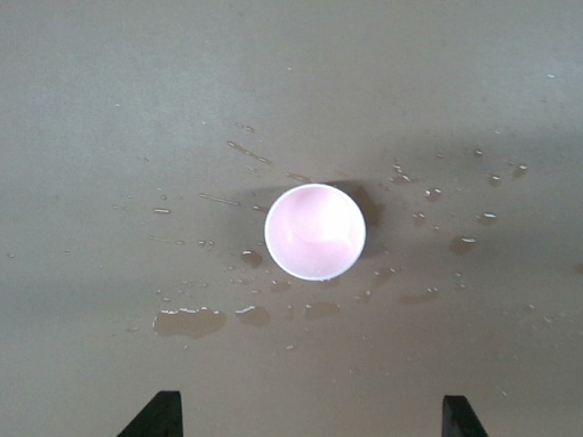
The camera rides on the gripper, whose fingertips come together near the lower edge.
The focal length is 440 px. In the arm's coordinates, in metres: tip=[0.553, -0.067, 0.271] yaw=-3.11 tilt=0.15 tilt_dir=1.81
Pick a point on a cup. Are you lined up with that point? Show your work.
Cup: pixel (316, 224)
Spot straight below the gripper: (319, 274)
Offset right in the picture ≈ -0.003 m
Offset up in the picture ≈ 0.037 m
Picture right, in the arm's axes = (cos(yaw), sin(yaw)) = (cos(-3.11), sin(-3.11)) = (-1.000, -0.032)
Picture up, in the arm's axes = (-sin(yaw), cos(yaw)) = (0.032, -1.000)
Move = offset right * picture right + offset up * picture up = -0.003 * (-1.000, -0.032) + 0.037 * (0.032, -1.000) = (0.004, -0.037) m
New position = tip + move = (0.553, -0.067) + (0.004, -0.037) = (0.557, -0.104) m
Length of the move = sqrt(0.004^2 + (-0.037)^2) = 0.037 m
Lined up (within 0.02 m)? 0.037 >= 0.02, so no
